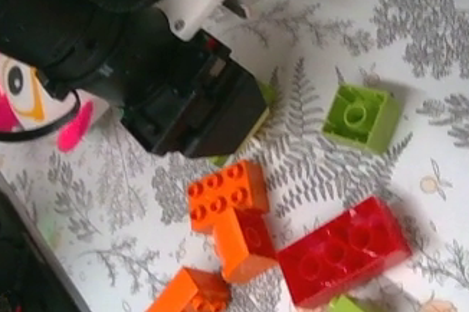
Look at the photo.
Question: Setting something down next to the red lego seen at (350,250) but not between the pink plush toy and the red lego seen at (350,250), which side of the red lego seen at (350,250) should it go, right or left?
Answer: right

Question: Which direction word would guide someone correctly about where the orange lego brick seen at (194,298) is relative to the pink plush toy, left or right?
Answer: right

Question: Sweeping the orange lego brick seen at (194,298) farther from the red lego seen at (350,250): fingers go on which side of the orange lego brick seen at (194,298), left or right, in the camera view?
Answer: right

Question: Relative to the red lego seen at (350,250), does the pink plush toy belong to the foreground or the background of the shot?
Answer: the background

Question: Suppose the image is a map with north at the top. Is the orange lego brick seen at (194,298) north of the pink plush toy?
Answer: no

